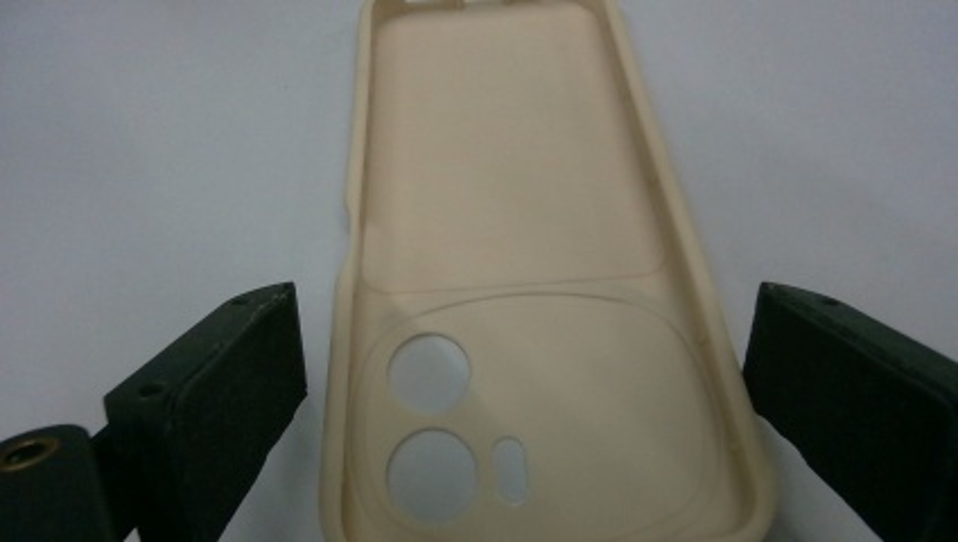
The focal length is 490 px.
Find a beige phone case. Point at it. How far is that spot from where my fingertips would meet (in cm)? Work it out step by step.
Where the fingertips would meet: at (516, 299), depth ≈ 11.2 cm
Beige phone case: at (532, 283), depth ≈ 10.3 cm
Ahead = object depth - fingertip depth = 10.3 - 11.2 = -0.9 cm
Right of the fingertips ≈ 0.2 cm
Down from the fingertips ≈ -0.4 cm
Total distance = sqrt(ahead^2 + right^2 + down^2) = sqrt((-0.9)^2 + 0.2^2 + (-0.4)^2) = 1.0 cm
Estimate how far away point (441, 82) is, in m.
0.153
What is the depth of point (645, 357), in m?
0.094
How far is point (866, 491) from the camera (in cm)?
6.6
